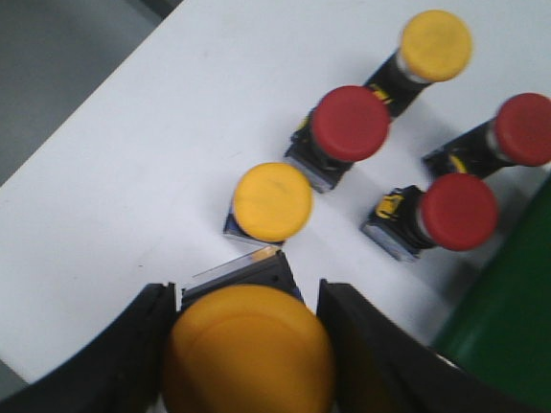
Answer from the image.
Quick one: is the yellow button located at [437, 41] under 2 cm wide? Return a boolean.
False
